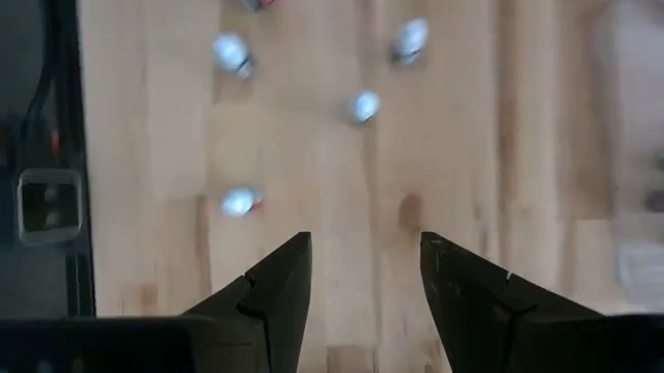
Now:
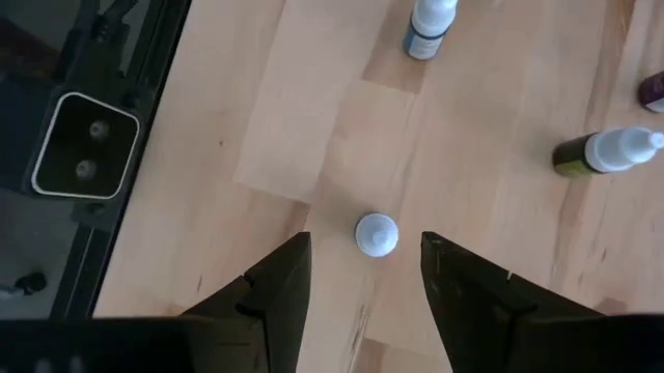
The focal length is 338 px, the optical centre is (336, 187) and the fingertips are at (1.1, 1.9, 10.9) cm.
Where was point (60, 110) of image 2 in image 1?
[22, 188]
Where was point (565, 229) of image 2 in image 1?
[369, 162]
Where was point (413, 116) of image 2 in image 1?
[252, 118]
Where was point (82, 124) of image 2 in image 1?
[39, 193]
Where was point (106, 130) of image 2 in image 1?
[54, 192]
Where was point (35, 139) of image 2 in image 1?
[12, 216]
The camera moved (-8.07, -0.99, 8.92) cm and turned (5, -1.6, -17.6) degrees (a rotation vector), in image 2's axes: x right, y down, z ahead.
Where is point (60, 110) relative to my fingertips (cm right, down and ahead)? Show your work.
In image 1: (22, 188)
Lens distortion: small, but the point shifts too little to triangulate reliably
Depth by eye ≈ 13.0 cm
Right of the camera ≈ -10.8 cm
Down from the camera ≈ -3.0 cm
Offset = (right, down, depth) - fingertips = (-10.8, -3.0, 13.0) - (1.1, 1.9, 10.9) = (-11.9, -4.9, 2.1) cm
Between the fingers? no
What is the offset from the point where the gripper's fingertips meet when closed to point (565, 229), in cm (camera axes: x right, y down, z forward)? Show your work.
In image 1: (369, 162)
Lens distortion: small
Corrected for the turn = (369, 162) rotated by (-5, 1.6, 17.6) degrees = (380, 204)
Disparity in x = 380 - 565 = -185 px
Pixels from centre = 380 - 336 = 44 px
Depth = (focal length × move right - pixels from centre × move ahead) / disparity = (338 × (-8.07) - 44 × 8.92) / (-185) = (-2727.66 - 392.48) / (-185) = -3120.14 / (-185) = 16.9 cm
Right of the camera ≈ 11.6 cm
Down from the camera ≈ 2.1 cm
Offset = (right, down, depth) - fingertips = (11.6, 2.1, 16.9) - (1.1, 1.9, 10.9) = (10.5, 0.2, 6.0) cm
Between the fingers? no
